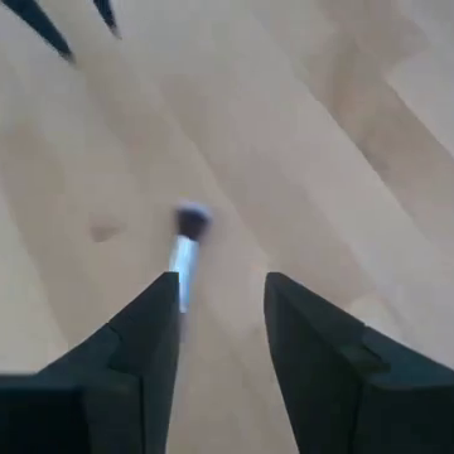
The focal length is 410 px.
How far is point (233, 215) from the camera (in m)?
0.286
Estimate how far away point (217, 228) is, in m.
0.285
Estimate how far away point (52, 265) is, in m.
0.293
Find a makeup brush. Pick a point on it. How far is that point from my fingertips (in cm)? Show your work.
Where the fingertips would meet: pixel (227, 298), depth ≈ 10.9 cm
Makeup brush: pixel (193, 216), depth ≈ 29.0 cm
Forward = object depth − fingertip depth = 29.0 − 10.9 = 18.1 cm
Right of the fingertips ≈ -0.7 cm
Down from the fingertips ≈ -2.7 cm
Straight-line distance = √(forward² + right² + down²) = √(18.1² + (-0.7)² + (-2.7)²) = 18.3 cm
